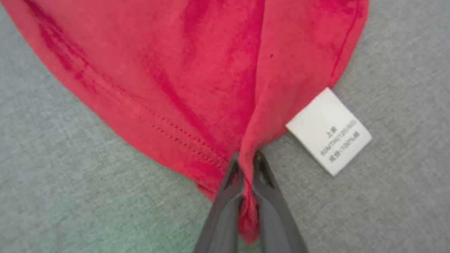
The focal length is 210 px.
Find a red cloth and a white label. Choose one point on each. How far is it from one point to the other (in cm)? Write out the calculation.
Red cloth: pixel (196, 60), depth: about 9.6 cm
White label: pixel (334, 136), depth: about 8.8 cm
Gap in the image plane: about 7.0 cm
Depth gap = 9.6 - 8.8 = 0.8 cm
Straight-line distance = sqrt(gap in the image plane^2 + depth gap^2) = sqrt(7.0^2 + 0.8^2) = 7.0 cm
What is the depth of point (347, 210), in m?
0.083
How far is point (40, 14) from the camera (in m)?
0.097
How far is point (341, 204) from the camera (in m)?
0.083
